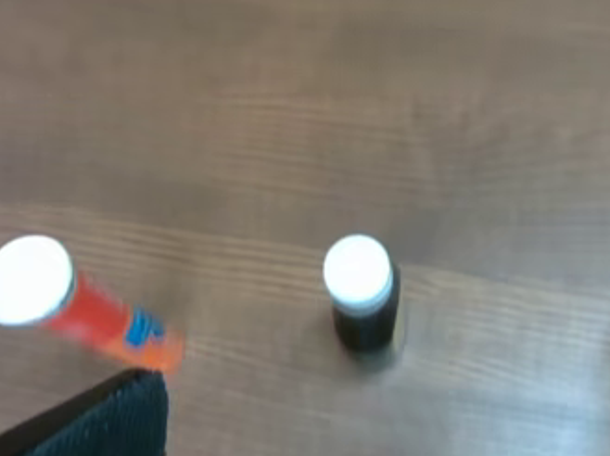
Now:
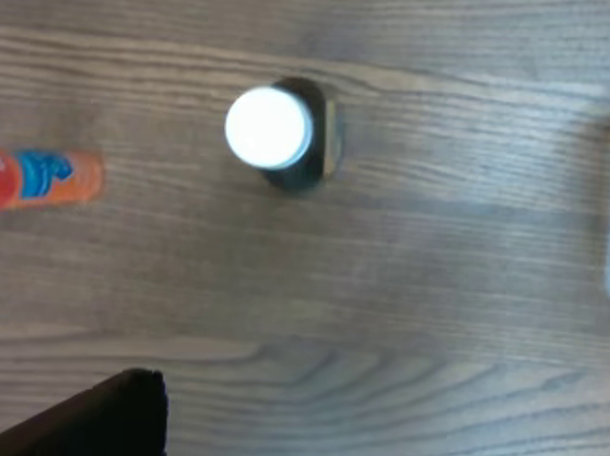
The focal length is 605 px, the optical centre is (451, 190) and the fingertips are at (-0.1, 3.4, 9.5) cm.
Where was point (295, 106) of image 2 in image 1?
[383, 254]
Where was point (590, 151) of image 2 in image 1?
out of view
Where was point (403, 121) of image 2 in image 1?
[462, 317]
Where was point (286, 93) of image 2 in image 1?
[378, 243]
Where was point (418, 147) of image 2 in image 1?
[475, 341]
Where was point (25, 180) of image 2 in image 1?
[132, 324]
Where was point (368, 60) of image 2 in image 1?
[432, 262]
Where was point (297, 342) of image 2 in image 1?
out of view
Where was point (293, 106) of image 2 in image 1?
[382, 253]
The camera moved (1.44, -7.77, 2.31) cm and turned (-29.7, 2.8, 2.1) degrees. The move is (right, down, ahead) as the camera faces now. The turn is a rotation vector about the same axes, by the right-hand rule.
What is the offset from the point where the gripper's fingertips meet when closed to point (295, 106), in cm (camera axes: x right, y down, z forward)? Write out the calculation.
Match in image 1: (383, 254)
Lens distortion: small
With the camera's turn undone = (383, 254) rotated by (29.7, -2.8, -2.1) degrees = (341, -72)
Shift in y = -72 - 106 = -178 px
Pixels from centre = -72 - 190 = -262 px
Depth = (focal length * move down - pixels from centre * move ahead) / shift = (605 * (-7.77) - (-262) * 2.31) / (-178) = (-4700.85 - (-605.22)) / (-178) = -4095.63 / (-178) = 23.0 cm
Right of the camera = (x - centre x) * depth / focal length = (295 - 451) * 23.0 / 605 = -5.9 cm
Down from the camera = (y - centre y) * depth / focal length = (106 - 190) * 23.0 / 605 = -3.2 cm
From the fingertips = (right, down, depth) - fingertips = (-5.9, -3.2, 23.0) - (-0.1, 3.4, 9.5) = (-5.8, -6.6, 13.5) cm
Between the fingers? no
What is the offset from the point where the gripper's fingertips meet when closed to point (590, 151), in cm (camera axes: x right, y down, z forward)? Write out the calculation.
Match in image 1: out of view, so can't triangulate
Depth ~ 34.3 cm
Right of the camera = (x - centre x) * depth / focal length = (590 - 451) * 34.3 / 605 = 7.9 cm
Down from the camera = (y - centre y) * depth / focal length = (151 - 190) * 34.3 / 605 = -2.2 cm
From the fingertips = (right, down, depth) - fingertips = (7.9, -2.2, 34.3) - (-0.1, 3.4, 9.5) = (8.0, -5.6, 24.8) cm
Between the fingers? no
